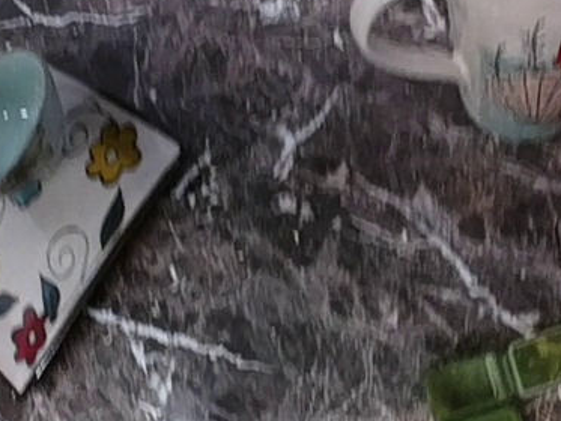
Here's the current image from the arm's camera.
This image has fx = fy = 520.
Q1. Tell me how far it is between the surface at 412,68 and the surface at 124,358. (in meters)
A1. 0.241 meters

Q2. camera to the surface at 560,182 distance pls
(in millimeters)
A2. 266 millimeters

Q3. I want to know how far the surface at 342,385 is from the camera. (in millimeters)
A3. 265 millimeters

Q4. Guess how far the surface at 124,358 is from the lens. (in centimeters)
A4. 30.8 centimeters

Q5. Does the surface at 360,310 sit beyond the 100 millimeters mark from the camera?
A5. yep

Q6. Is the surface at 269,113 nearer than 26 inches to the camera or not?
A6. yep

